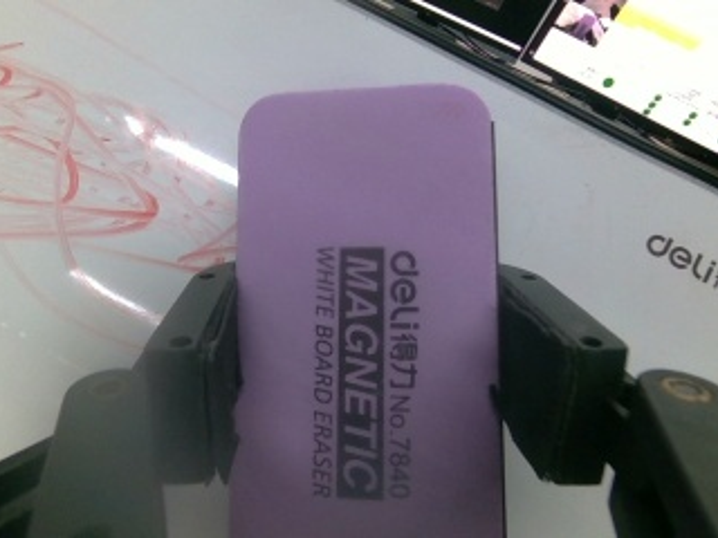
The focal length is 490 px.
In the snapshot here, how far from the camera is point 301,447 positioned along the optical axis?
0.273 feet

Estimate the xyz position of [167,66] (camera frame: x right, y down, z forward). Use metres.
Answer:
(-0.052, -0.055, 0.127)

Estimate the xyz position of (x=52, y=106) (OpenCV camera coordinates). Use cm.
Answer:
(-8.3, -4.4, 12.4)

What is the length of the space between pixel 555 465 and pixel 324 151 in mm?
60

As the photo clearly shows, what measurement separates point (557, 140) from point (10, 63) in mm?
147

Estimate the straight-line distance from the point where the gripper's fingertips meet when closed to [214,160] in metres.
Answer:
0.052

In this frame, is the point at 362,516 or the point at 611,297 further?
the point at 611,297

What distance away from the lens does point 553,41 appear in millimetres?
1363

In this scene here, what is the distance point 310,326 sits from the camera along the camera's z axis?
3.25 inches

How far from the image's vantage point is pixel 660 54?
4.279 feet

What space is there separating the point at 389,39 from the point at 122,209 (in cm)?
8.3

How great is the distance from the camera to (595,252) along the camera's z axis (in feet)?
0.413

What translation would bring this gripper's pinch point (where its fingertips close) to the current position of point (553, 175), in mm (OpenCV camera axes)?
(49, -30, 14)

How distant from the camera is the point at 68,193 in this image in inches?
4.77

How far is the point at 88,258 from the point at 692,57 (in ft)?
5.133

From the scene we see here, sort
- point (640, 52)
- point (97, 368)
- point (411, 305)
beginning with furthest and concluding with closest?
point (640, 52)
point (97, 368)
point (411, 305)

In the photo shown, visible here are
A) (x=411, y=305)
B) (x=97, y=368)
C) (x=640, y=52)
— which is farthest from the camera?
(x=640, y=52)

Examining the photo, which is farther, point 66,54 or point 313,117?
point 66,54

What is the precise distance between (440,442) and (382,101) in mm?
58

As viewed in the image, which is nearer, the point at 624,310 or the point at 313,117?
the point at 313,117

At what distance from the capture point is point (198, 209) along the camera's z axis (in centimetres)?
12.2

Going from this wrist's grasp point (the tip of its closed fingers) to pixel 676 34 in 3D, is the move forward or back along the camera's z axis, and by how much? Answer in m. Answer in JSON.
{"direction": "forward", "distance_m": 1.162}

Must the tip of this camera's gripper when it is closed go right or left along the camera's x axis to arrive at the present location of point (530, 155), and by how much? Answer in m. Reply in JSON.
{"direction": "right", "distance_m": 0.044}

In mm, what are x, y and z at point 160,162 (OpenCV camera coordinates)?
(-52, -28, 123)

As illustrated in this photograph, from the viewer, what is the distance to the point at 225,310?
0.258ft

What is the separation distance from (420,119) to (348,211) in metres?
0.019

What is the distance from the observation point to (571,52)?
4.471ft
